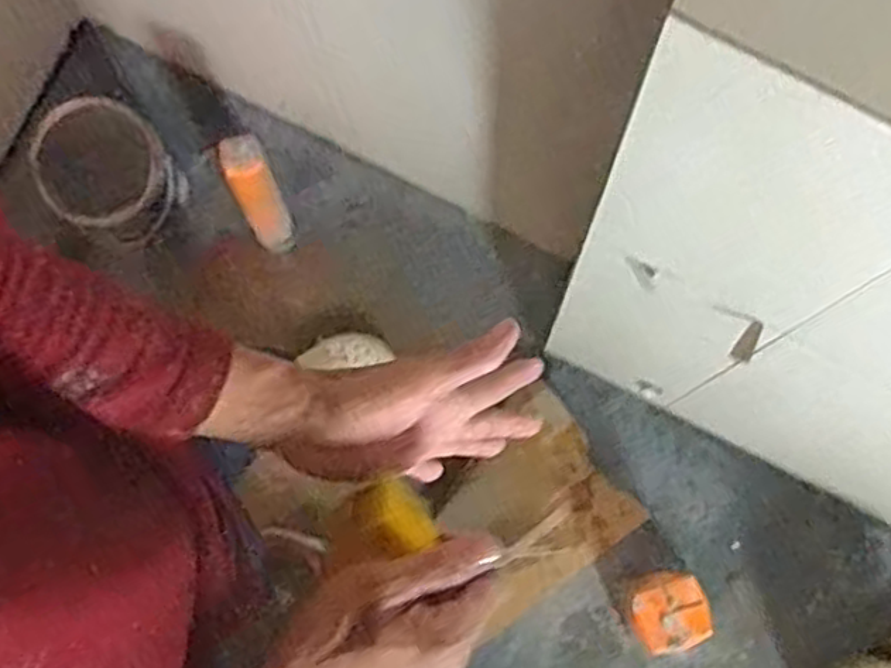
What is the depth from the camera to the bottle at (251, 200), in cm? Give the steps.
Edges: (232, 136), (280, 253)
Physical size across the line of sight: about 17.9 cm
Apparent size = sqrt((280 - 232)^2 + (253 - 136)^2) = 126 px
Focal length: about 880 px
Depth = focal length * physical size / apparent size = 880 * 17.9 / 126 = 125.0 cm
